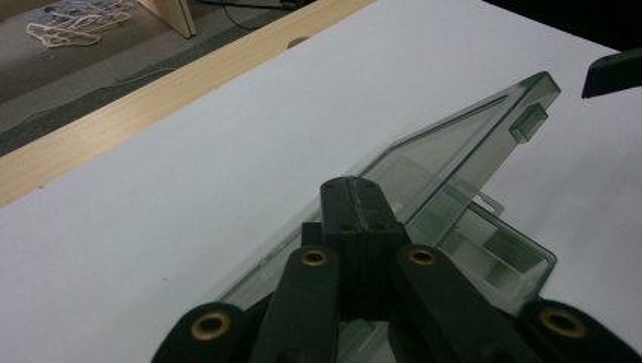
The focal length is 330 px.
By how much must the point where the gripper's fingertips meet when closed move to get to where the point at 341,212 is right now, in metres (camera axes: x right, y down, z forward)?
(-0.004, 0.001, -0.024)

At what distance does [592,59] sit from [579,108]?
0.11 meters

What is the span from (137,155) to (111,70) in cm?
148.7

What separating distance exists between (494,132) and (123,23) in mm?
2099

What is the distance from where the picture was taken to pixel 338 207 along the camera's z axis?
9.2cm

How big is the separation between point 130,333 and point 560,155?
40.8cm

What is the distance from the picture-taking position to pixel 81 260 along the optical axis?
0.26m

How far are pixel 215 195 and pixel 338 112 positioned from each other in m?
0.16

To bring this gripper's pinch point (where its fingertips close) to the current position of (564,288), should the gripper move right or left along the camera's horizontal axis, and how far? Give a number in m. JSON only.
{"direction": "right", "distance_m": 0.175}

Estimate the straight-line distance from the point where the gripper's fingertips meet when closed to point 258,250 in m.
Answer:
0.17

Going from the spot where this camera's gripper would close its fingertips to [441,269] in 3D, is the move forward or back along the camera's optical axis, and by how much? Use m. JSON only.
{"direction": "back", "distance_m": 0.047}

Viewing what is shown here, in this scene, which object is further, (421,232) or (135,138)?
(135,138)

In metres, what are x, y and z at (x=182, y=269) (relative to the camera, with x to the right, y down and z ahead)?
(-0.110, 0.070, 0.259)

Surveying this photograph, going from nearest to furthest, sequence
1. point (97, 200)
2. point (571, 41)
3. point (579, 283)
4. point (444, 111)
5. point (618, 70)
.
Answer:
point (618, 70) → point (579, 283) → point (97, 200) → point (444, 111) → point (571, 41)

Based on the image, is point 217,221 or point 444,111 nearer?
point 217,221

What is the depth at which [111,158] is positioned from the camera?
32.6 cm

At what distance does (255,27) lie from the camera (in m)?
1.69

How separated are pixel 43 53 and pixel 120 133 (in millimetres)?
1730

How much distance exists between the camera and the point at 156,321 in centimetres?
23.7

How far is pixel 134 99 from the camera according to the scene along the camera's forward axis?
410mm

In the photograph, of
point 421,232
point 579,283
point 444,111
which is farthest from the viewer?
point 444,111

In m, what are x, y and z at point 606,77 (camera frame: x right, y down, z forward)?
(0.174, -0.063, 0.198)

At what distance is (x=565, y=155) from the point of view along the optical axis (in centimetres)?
32.4

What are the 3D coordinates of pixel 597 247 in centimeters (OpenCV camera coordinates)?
(22.6, 5.4, 26.7)

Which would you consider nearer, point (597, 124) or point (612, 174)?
point (612, 174)

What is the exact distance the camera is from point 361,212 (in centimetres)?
9.0

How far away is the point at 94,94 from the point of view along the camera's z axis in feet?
4.62
